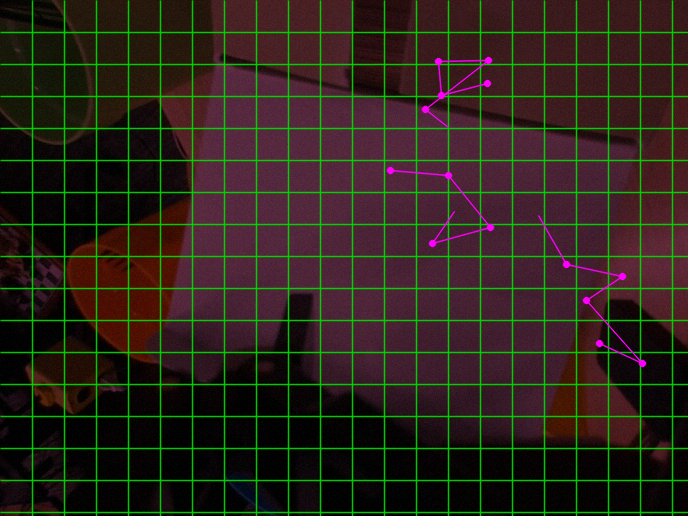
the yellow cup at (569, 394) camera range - 12 in
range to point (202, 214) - 9 in
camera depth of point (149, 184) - 74 in
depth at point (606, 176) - 6 in
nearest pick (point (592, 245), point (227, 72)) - point (592, 245)
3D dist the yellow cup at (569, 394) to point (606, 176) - 7 in
